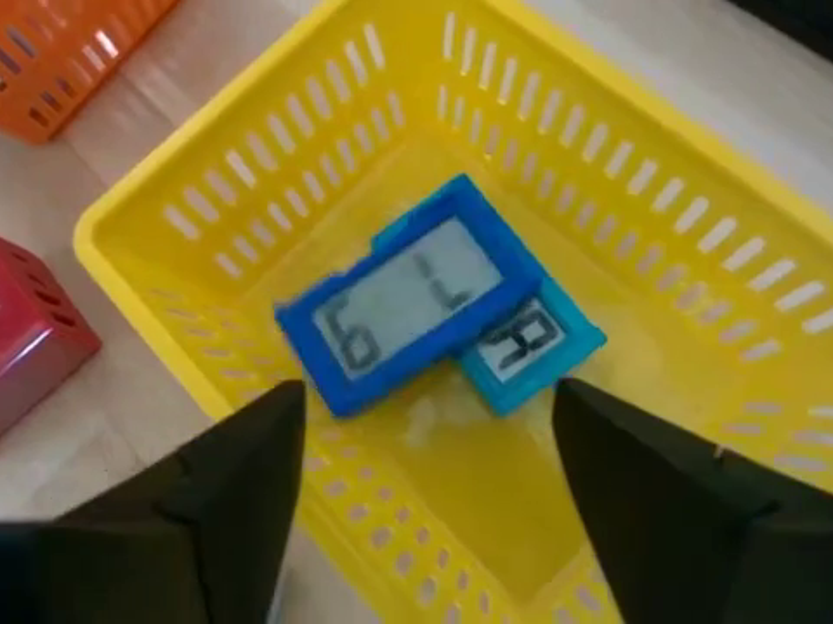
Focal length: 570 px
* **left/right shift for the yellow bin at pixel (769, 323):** Right: 3 inches.
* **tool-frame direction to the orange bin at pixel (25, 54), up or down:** The gripper should go up.
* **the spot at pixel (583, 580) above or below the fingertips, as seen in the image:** Below.
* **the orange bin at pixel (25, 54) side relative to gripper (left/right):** Left.
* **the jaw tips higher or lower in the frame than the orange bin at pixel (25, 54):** Lower.
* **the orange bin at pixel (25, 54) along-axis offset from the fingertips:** 4 inches.
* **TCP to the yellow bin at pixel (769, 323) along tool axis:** 1 inch.
